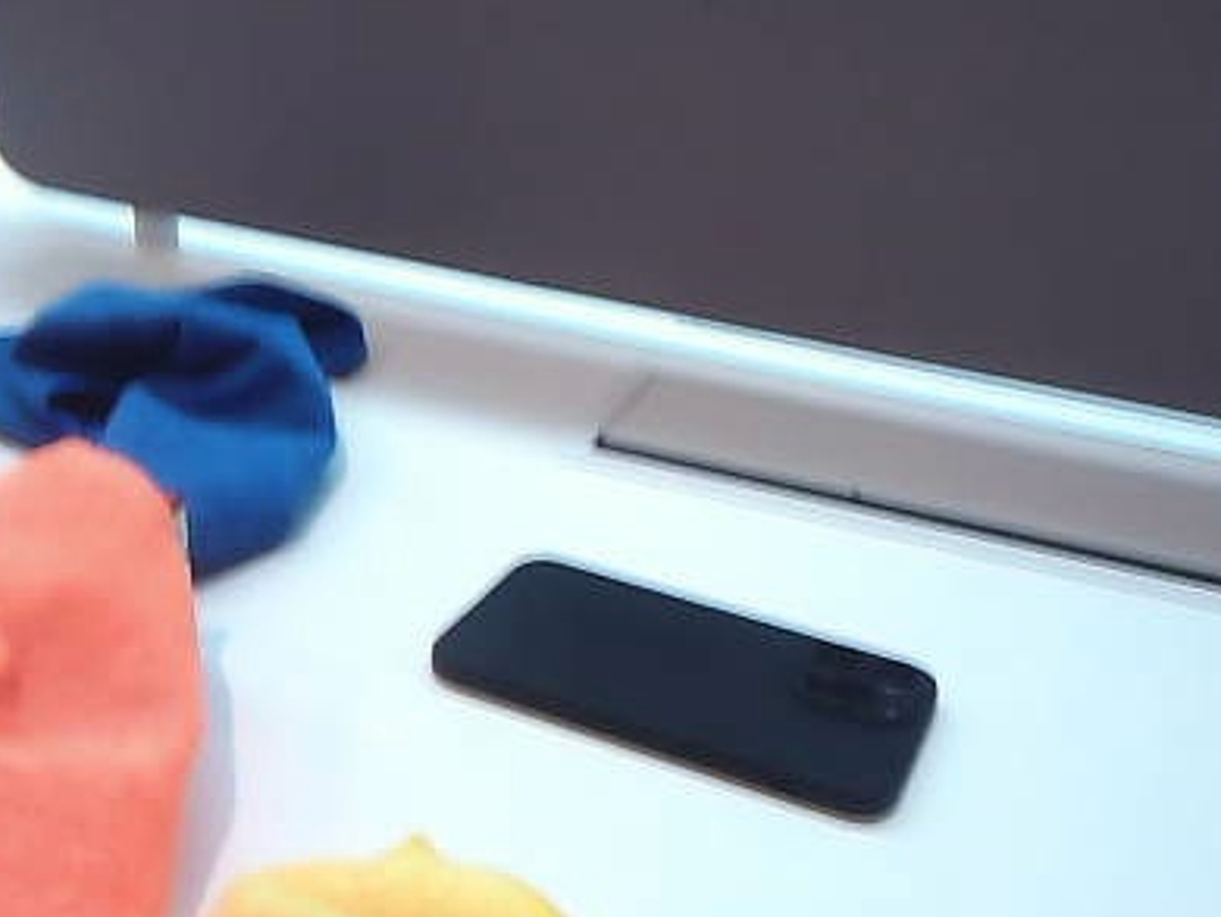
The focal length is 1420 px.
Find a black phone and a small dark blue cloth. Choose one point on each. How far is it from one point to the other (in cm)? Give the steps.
Black phone: at (809, 721), depth: about 46.1 cm
Small dark blue cloth: at (198, 386), depth: about 59.0 cm
Difference across the image: about 26.7 cm
Depth difference = 59.0 - 46.1 = 12.9 cm
Total distance = sqrt(difference across the image^2 + depth difference^2) = sqrt(26.7^2 + 12.9^2) = 29.7 cm
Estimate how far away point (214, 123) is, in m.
0.77
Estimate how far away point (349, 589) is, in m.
0.52
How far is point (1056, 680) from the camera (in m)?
0.51
